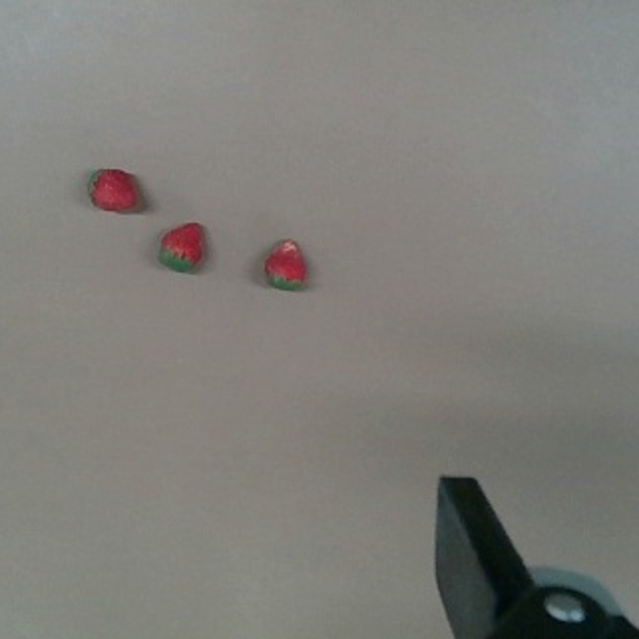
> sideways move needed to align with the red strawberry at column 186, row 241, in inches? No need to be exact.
About 2 in to the left, I think.
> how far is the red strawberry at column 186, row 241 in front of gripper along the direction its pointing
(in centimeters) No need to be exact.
41 cm in the pointing direction.
